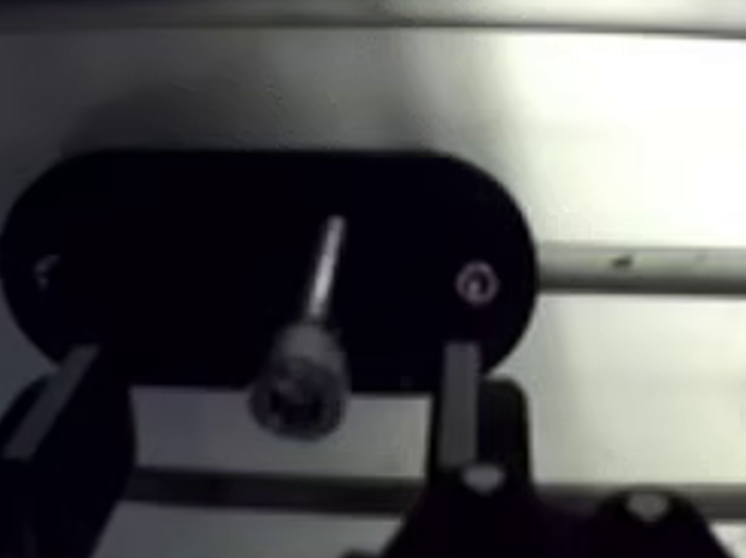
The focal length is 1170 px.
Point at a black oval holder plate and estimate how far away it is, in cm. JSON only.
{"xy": [162, 241], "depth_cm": 21.0}
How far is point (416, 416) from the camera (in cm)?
23.3
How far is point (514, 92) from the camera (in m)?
0.213
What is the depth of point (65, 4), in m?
0.215
